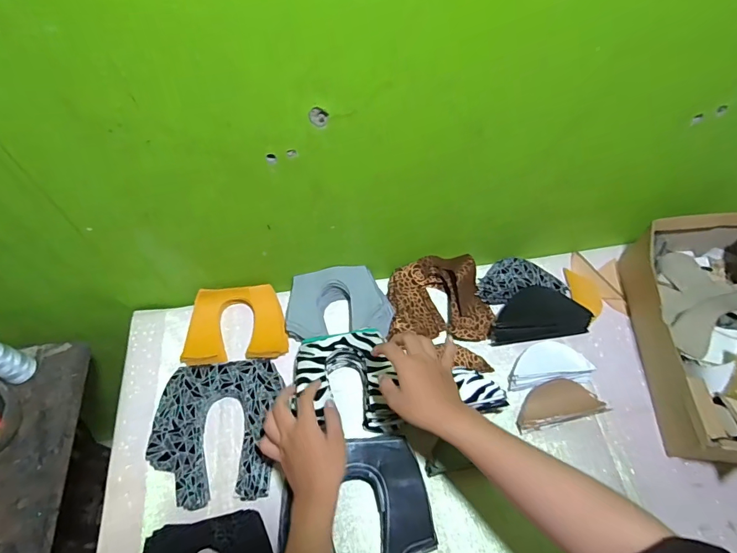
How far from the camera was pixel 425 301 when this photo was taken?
27.83 inches

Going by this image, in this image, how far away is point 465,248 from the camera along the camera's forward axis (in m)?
0.722

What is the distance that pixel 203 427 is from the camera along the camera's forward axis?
24.57 inches

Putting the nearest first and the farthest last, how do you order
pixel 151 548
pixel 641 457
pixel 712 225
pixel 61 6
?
pixel 61 6 → pixel 151 548 → pixel 641 457 → pixel 712 225

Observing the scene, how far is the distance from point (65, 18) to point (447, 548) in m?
0.673

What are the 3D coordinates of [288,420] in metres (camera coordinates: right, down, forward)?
(-0.094, 0.169, 0.509)

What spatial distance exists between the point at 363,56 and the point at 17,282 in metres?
0.604

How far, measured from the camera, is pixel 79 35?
36.8 centimetres

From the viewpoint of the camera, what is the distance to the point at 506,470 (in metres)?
0.426

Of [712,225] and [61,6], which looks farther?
[712,225]

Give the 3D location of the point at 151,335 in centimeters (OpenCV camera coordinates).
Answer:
(-35.2, 9.6, 69.9)

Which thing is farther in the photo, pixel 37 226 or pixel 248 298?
pixel 248 298

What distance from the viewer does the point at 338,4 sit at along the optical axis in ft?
1.236

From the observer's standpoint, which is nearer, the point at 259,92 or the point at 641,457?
the point at 259,92

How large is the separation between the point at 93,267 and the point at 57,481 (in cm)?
30.8

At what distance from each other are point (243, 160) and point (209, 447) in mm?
400

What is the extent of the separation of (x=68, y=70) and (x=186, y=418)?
44.3 cm

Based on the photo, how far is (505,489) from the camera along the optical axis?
42.2 cm

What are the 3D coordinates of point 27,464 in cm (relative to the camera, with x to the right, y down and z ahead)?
(-47.9, 26.4, 59.8)

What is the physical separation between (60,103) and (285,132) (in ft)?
0.700

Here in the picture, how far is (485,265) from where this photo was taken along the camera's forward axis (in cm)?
75.1

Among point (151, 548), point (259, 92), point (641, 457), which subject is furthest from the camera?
point (641, 457)

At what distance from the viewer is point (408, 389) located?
497 millimetres
